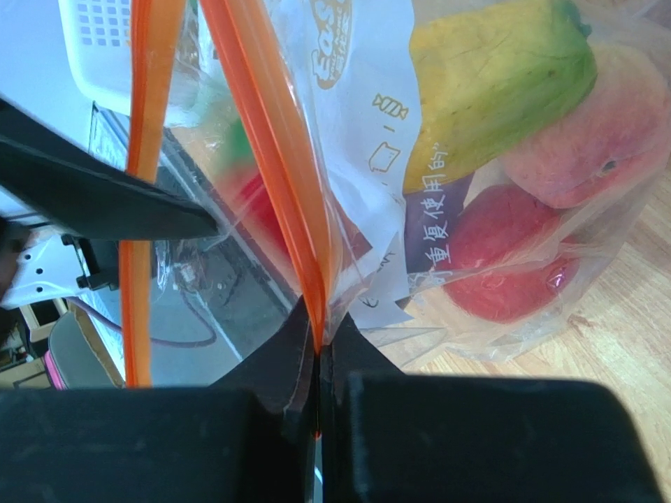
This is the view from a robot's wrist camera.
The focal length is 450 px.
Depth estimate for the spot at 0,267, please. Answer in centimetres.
It's about 17.1 centimetres away.

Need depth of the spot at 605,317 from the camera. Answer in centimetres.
That's 27.8 centimetres.

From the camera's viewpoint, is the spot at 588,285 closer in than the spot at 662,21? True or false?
false

